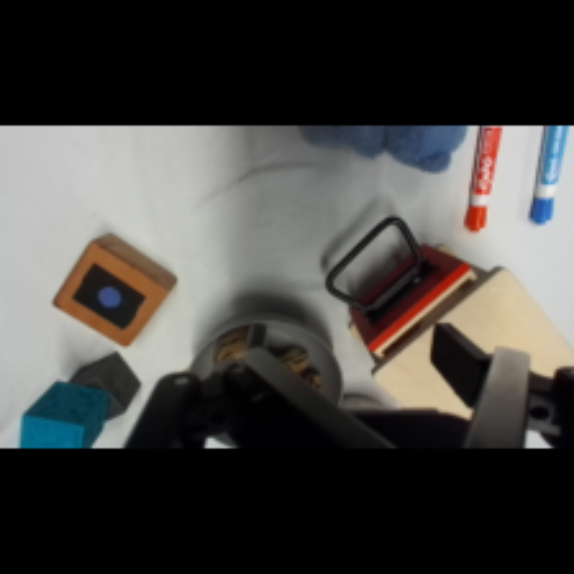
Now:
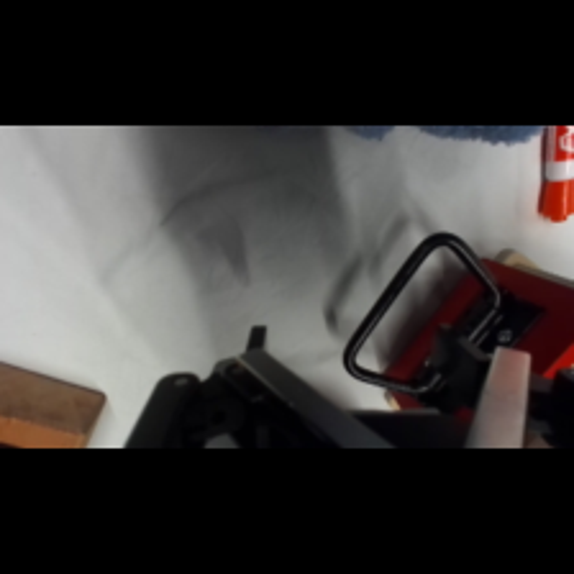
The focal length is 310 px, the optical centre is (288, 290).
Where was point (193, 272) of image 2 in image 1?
[249, 214]
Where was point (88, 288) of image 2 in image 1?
[188, 209]
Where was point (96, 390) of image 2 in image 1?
[173, 274]
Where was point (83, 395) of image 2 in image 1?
[166, 274]
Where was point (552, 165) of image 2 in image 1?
[473, 197]
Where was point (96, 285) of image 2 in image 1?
[192, 208]
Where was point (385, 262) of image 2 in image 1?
[364, 234]
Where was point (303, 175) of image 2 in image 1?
[326, 170]
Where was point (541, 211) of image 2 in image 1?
[466, 224]
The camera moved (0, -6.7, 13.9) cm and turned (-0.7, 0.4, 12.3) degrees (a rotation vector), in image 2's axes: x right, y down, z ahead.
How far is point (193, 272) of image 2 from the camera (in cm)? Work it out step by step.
In image 1: (249, 214)
Lens distortion: small
Corrected for the turn = (249, 214) rotated by (0.7, -0.4, -12.3) degrees = (231, 220)
Shift in y = 220 − 272 = -52 px
Pixels from centre = 220 − 290 = -70 px
Depth = (focal length × move down − pixels from centre × move ahead) / shift = (310 × (-6.7) − (-70) × 13.9) / (-52) = (-2077 − (-973)) / (-52) = -1104 / (-52) = 21.2 cm
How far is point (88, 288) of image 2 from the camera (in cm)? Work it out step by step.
In image 1: (188, 209)
Lens distortion: small
Corrected for the turn = (188, 209) rotated by (0.7, -0.4, -12.3) degrees = (170, 228)
Shift in x = 170 − 88 = 82 px
Pixels from centre = 170 − 288 = -118 px
Depth = (focal length × move right − pixels from centre × move ahead) / shift = (310 × 0 − (-118) × 13.9) / 82 = (0 − (-1640.2)) / 82 = 1640.2 / 82 = 20.0 cm
